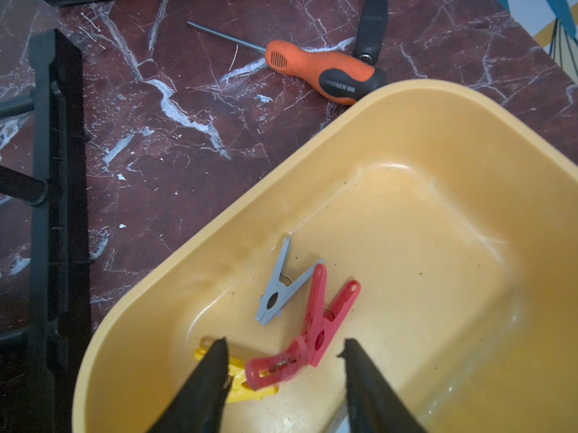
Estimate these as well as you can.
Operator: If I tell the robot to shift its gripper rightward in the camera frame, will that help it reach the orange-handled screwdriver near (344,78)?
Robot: Yes
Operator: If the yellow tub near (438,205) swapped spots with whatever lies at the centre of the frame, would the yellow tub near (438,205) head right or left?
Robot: Left
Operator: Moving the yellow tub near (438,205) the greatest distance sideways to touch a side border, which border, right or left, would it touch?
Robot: Left
